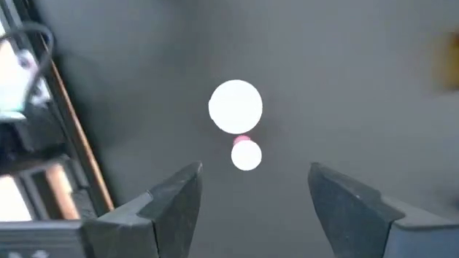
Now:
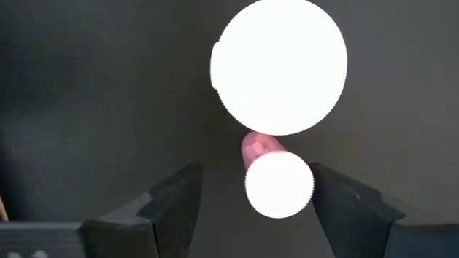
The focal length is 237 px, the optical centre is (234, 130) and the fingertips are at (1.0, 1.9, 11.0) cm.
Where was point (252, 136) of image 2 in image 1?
[236, 140]
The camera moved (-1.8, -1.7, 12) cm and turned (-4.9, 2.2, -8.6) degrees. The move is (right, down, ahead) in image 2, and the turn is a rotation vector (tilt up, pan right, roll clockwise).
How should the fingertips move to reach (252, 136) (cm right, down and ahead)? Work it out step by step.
In image 1: (236, 140)
Lens distortion: small
With the camera's turn undone = (236, 140) rotated by (4.9, -2.2, 8.6) degrees = (227, 119)
Disparity in x = 227 - 252 = -25 px
Pixels from centre = 227 - 234 = -7 px
Depth = (focal length · move right - pixels from centre · move ahead) / disparity = (237 · (-1.8) - (-7) · 12) / (-25) = (-426.6 - (-84)) / (-25) = -342.6 / (-25) = 13.7 cm
Right of the camera = (x - centre x) · depth / focal length = (252 - 234) · 13.7 / 237 = 1.0 cm
Down from the camera = (y - centre y) · depth / focal length = (136 - 130) · 13.7 / 237 = 0.3 cm
Offset = (right, down, depth) - fingertips = (1.0, 0.3, 13.7) - (1.0, 1.9, 11.0) = (0.0, -1.6, 2.7) cm
If I closed now, would that point be between the fingertips? no
